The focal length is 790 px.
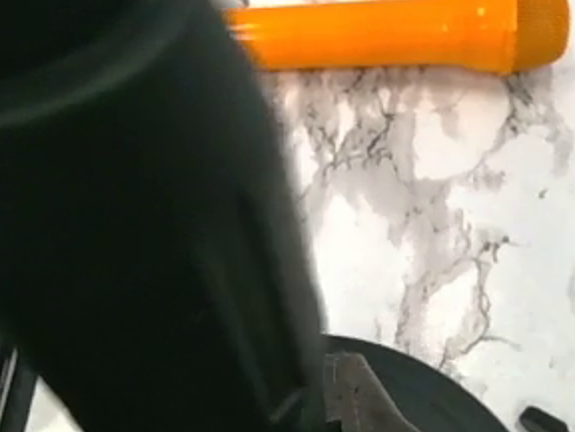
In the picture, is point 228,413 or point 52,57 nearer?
point 52,57

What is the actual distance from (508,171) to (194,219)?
37.5cm

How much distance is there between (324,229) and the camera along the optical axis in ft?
1.307

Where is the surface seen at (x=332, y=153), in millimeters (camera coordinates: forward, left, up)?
(419, -24, 33)

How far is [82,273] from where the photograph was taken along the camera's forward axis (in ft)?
0.167

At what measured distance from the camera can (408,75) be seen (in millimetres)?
438

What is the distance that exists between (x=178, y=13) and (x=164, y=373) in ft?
0.089

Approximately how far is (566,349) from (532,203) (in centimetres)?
7.8

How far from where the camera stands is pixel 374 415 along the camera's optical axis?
10.5 centimetres

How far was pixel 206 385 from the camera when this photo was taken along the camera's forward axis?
0.206 ft

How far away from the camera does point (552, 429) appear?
1.079ft

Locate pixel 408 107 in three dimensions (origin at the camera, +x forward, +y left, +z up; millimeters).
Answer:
(429, -66, 59)

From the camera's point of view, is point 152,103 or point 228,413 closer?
point 152,103

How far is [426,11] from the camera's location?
411 millimetres

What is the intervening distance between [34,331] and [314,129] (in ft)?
1.236

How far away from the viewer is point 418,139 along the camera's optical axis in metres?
0.419

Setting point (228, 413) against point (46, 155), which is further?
point (228, 413)

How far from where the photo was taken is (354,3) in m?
0.421

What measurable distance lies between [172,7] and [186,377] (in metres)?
0.029

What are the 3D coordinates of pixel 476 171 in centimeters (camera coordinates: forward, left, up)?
(40.8, -9.8, 2.3)
